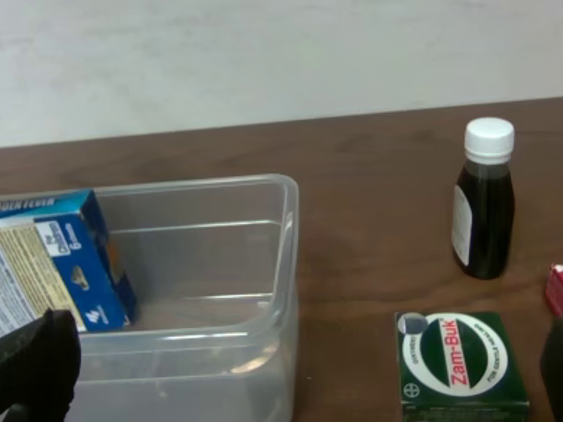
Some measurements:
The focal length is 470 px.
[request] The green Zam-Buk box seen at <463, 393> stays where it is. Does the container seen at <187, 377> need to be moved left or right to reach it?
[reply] right
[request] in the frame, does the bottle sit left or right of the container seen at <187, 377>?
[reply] right
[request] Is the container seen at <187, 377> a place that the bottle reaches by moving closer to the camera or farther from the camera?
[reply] closer
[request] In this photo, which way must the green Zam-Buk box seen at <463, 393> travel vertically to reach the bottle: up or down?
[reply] up
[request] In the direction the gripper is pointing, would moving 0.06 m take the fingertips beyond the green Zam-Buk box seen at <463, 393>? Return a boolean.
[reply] false
